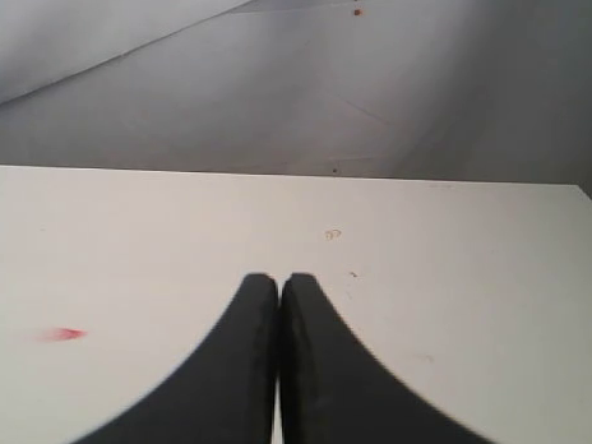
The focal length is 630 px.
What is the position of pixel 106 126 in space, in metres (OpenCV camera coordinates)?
(-0.303, -0.152, 0.988)

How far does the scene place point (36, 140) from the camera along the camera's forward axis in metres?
0.998

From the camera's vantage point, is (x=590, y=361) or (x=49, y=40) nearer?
(x=590, y=361)

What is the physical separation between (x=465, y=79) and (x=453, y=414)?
2.208 feet

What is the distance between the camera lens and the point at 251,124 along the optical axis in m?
0.990

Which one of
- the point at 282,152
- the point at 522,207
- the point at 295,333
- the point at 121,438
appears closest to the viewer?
the point at 121,438

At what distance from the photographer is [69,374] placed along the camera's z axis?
42.1 cm

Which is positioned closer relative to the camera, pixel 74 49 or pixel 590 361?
pixel 590 361

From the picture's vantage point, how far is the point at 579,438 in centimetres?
39.3

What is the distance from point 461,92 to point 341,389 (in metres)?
0.957

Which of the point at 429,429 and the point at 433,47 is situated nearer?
the point at 429,429

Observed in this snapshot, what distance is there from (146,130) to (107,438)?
3.178 ft

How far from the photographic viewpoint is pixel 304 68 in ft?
3.124

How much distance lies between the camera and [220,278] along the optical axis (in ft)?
1.725

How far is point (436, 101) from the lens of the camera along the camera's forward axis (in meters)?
0.980

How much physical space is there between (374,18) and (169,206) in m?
0.472

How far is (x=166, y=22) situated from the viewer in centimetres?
91.5

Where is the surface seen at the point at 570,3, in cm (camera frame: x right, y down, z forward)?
(39.8, -31.8, 91.5)

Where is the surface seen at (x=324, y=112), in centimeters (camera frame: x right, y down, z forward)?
(4.5, -17.2, 98.4)

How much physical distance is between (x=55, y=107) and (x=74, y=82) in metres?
0.054

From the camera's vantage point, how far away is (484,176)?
1.042m

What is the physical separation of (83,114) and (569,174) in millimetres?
786

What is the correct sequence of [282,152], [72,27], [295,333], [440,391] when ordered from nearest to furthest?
1. [295,333]
2. [440,391]
3. [72,27]
4. [282,152]
